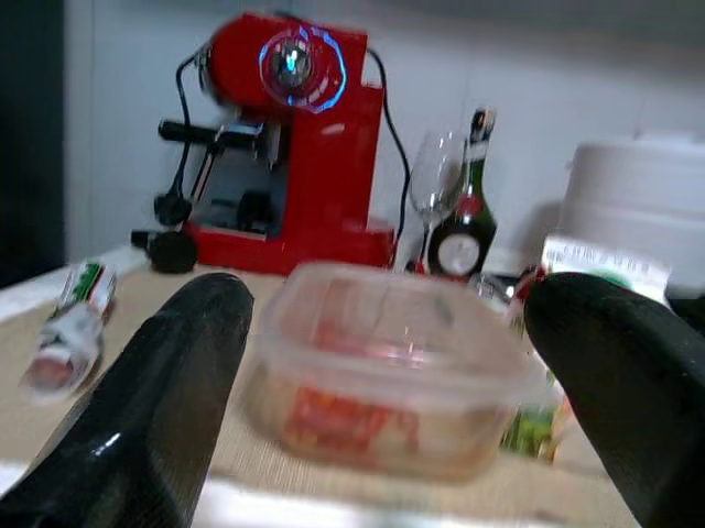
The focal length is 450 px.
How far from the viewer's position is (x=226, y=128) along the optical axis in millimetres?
533

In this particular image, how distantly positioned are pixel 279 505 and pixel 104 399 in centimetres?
14.3

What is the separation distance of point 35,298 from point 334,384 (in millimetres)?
276

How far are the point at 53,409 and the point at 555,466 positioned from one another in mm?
246

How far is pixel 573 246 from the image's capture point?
24.5 cm

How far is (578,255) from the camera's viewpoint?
24.1 centimetres

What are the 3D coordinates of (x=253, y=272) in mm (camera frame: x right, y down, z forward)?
(-116, 14, 524)

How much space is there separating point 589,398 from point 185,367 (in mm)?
71

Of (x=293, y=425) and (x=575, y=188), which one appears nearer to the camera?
(x=293, y=425)

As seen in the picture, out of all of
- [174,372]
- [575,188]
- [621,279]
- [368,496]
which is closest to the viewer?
[174,372]

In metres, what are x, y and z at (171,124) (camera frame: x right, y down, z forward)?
(-0.239, -0.179, 0.587)

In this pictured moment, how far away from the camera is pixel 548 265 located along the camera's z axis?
241 mm

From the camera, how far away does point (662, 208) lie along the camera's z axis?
50.6 centimetres

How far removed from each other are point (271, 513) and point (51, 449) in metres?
0.143

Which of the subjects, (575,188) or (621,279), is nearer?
(621,279)

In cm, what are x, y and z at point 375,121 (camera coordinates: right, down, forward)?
(2.7, -16.9, 54.2)

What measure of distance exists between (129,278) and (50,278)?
0.064 meters

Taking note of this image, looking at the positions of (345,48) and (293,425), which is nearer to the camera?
(293,425)

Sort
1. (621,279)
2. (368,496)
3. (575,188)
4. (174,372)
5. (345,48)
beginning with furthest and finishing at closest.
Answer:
(575,188) → (345,48) → (621,279) → (368,496) → (174,372)

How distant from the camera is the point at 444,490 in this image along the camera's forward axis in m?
0.198

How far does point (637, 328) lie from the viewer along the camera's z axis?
71mm

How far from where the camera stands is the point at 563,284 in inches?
3.60

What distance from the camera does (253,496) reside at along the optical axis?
0.587 ft
